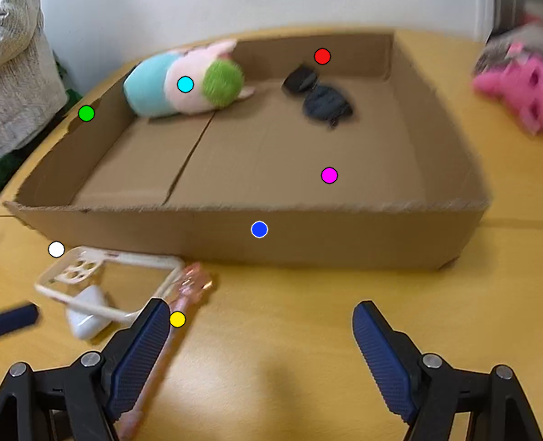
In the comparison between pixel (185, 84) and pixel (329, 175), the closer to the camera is pixel (329, 175).
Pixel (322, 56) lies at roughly 363 mm from the camera.
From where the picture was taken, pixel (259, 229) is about 154 mm away.
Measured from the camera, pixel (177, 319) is 180 mm away.
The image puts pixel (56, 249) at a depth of 254 mm.
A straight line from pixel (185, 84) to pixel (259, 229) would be 258 mm long.
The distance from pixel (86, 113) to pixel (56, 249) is 194 mm.
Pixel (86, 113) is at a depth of 308 mm.
